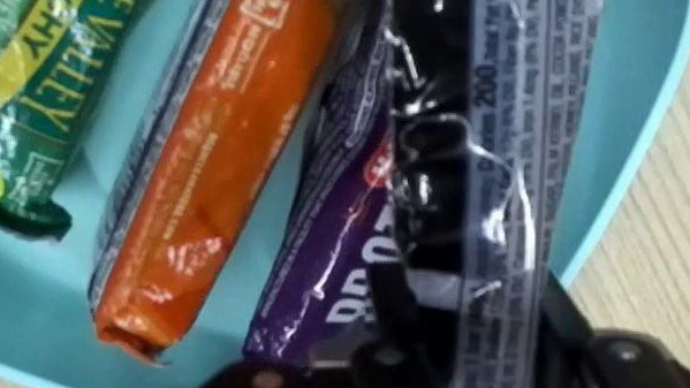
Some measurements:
farther of the black-and-silver wrapped bar at (506, 75) and the spot at pixel (362, 27): the spot at pixel (362, 27)
depth reading for the spot at pixel (476, 266): 14.1 cm
the spot at pixel (258, 252) depth estimate: 23.3 cm
front-most of the spot at pixel (277, 189), the spot at pixel (429, 119): the spot at pixel (429, 119)
the spot at pixel (57, 234) depth value: 19.9 cm
the spot at pixel (152, 170) depth value: 17.7 cm
